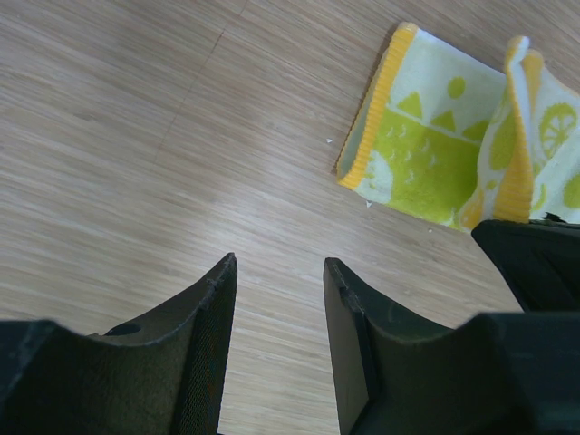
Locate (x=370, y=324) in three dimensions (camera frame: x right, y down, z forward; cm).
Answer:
(1.7, 2.3, 7.7)

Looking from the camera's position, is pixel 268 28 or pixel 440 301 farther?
pixel 440 301

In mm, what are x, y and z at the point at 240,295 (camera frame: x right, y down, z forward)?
(-43, 65, 302)

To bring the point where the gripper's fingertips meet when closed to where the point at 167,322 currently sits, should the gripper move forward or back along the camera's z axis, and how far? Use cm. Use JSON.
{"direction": "back", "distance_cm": 7.0}

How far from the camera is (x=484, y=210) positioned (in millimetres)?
216

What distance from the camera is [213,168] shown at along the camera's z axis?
26.4cm

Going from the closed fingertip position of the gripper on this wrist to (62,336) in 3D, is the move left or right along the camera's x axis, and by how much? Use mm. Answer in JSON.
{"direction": "left", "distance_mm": 19}

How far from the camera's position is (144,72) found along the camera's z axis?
0.776 feet

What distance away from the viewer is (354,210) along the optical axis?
29.5 centimetres

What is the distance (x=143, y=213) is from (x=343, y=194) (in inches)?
6.11

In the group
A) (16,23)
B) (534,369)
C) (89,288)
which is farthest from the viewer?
(89,288)

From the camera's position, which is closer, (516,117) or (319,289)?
(516,117)

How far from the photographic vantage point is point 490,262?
1.108 ft

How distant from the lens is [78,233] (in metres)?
0.26

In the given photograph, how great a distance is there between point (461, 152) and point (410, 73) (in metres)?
0.08

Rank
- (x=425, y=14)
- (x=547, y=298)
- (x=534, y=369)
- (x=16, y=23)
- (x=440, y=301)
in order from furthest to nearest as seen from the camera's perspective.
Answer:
(x=440, y=301), (x=425, y=14), (x=16, y=23), (x=547, y=298), (x=534, y=369)

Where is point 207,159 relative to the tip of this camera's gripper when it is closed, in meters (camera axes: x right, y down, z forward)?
(-0.058, -0.062, 0.112)

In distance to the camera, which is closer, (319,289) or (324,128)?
(324,128)

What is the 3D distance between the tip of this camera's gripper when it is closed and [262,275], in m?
0.15

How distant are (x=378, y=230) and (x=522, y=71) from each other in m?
0.15

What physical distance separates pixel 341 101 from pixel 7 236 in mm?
262

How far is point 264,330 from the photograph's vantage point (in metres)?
0.32

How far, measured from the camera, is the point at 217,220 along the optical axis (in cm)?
27.8

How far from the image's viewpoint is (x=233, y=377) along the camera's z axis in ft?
1.08

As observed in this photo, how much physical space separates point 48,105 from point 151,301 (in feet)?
0.53

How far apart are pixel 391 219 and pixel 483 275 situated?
119mm

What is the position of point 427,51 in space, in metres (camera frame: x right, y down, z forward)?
(0.100, -0.123, 0.258)
